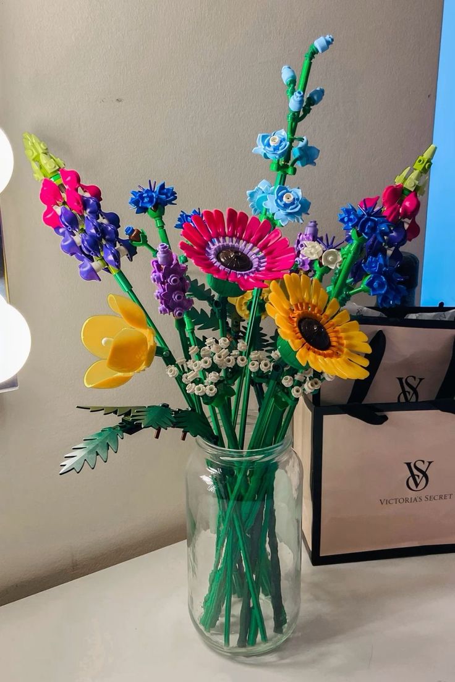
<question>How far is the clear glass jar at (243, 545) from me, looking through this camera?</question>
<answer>~65.6 cm.</answer>
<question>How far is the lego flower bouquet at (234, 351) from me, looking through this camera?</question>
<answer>~61.3 cm.</answer>
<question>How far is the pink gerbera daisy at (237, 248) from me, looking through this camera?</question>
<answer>~59.1 cm.</answer>
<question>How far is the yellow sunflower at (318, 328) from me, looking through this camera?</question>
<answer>~58.5 cm.</answer>
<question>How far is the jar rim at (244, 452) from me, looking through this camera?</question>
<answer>~64.3 cm.</answer>
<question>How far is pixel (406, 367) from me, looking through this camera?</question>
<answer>~80.1 cm.</answer>
